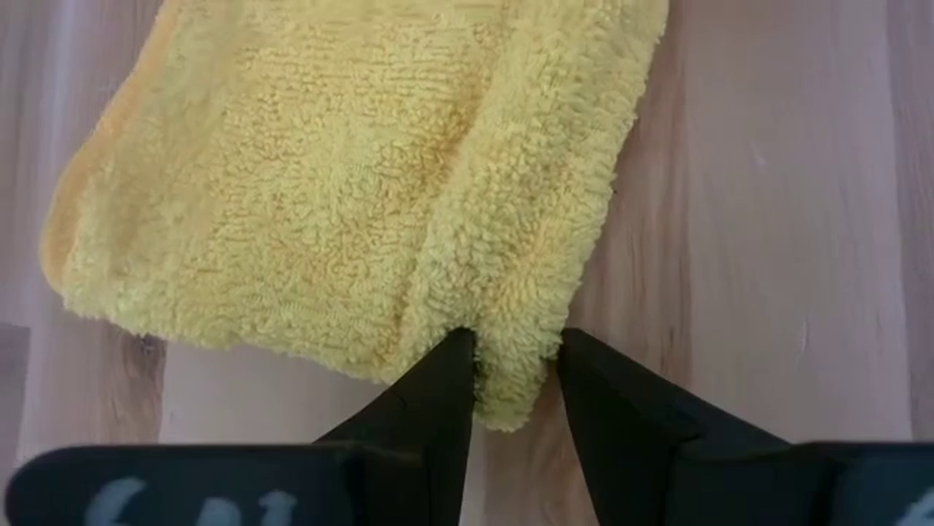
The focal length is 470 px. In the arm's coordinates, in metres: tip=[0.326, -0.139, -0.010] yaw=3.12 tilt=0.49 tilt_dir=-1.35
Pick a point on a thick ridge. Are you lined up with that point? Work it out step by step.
Thick ridge: pixel (540, 219)
Spot straight below the gripper: (514, 350)
Offset right in the image ≈ 0.006 m
Offset up in the image ≈ 0.028 m
Image right, in the arm's axes = (cos(yaw), sin(yaw)) = (cos(3.12), sin(3.12)) = (-1.000, 0.022)
Image up, in the arm's axes = (-sin(yaw), cos(yaw)) = (-0.022, -1.000)
Move = offset right · image right + offset up · image up = 0.006 · (-1.000, 0.022) + 0.028 · (-0.022, -1.000) = (-0.007, -0.028) m
New position = tip + move = (0.326, -0.139) + (-0.007, -0.028) = (0.319, -0.167) m
Distance to move = √((-0.007)² + (-0.028)²) = 0.029 m
Lined up (within 0.02 m)? 0.029 ≥ 0.02, so no
